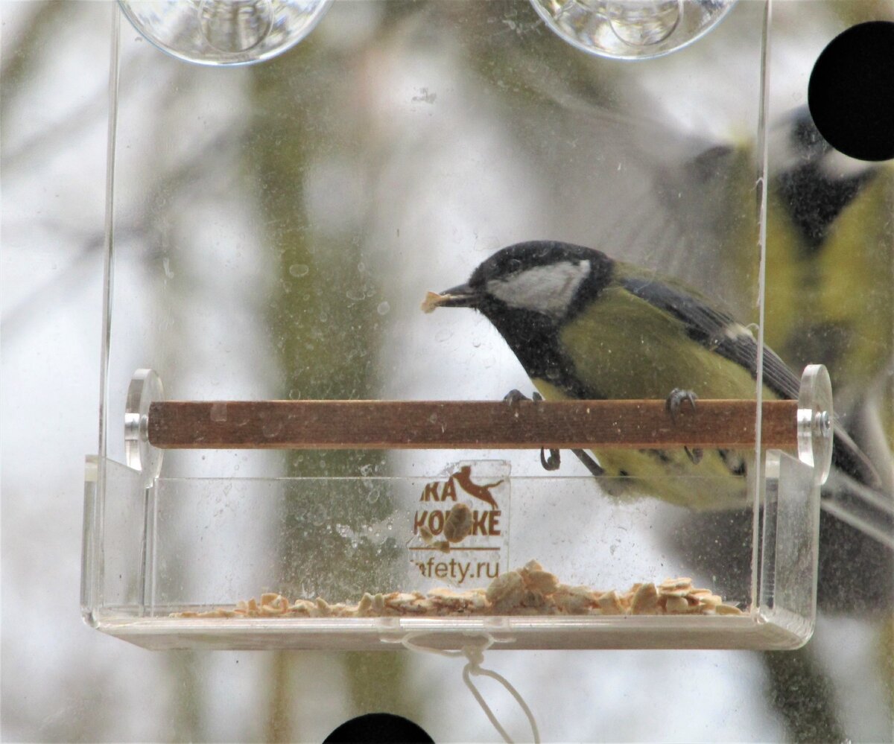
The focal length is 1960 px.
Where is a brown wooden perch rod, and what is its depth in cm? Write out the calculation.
Pixel: (469, 427)
Edges: (147, 422), (796, 427)
Size in pixels = √((796 - 147)² + (427 - 422)²) = 649 px
Real size ≈ 14.8 cm
Depth = focal length · real size / size in pixels = 1960 · 14.8 / 649 = 44.7 cm
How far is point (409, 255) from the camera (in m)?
0.489
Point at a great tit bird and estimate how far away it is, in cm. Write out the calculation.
Pixel: (631, 355)
Edges: (484, 262), (875, 484)
Size in pixels = √((875 - 484)² + (484 - 262)²) = 450 px
Real size ≈ 10.8 cm
Depth = focal length · real size / size in pixels = 1960 · 10.8 / 450 = 47.0 cm
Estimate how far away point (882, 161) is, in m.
0.611
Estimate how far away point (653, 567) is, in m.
0.436
